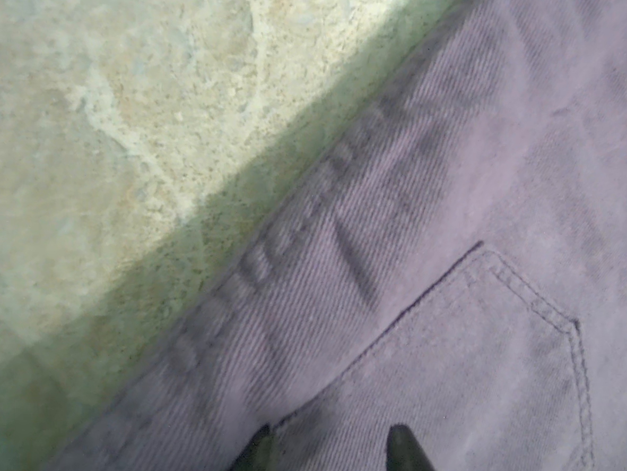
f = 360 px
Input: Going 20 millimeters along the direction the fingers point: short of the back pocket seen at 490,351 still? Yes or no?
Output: yes
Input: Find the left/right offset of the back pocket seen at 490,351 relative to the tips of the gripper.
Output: right: 56 millimeters
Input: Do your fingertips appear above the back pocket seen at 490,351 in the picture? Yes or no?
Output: no
